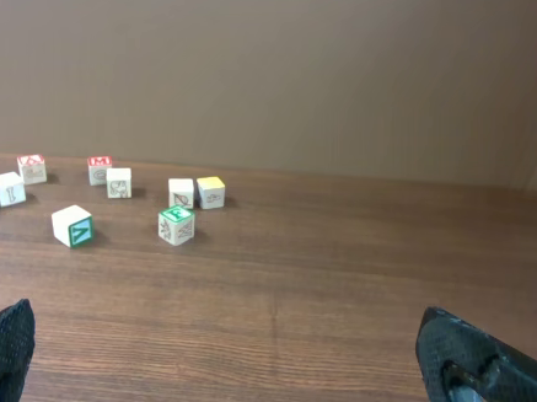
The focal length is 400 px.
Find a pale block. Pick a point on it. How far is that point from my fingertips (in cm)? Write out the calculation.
Where the fingertips would meet: at (225, 326), depth ≈ 9.5 cm
Pale block: at (10, 185), depth ≈ 47.5 cm
Ahead = object depth − fingertip depth = 47.5 − 9.5 = 38.0 cm
Right of the fingertips ≈ -25.8 cm
Down from the fingertips ≈ -2.8 cm
Total distance = √(ahead² + right² + down²) = √(38.0² + (-25.8)² + (-2.8)²) = 46.0 cm
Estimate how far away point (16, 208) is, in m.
0.478
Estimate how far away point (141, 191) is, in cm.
54.1
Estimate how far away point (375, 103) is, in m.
0.592
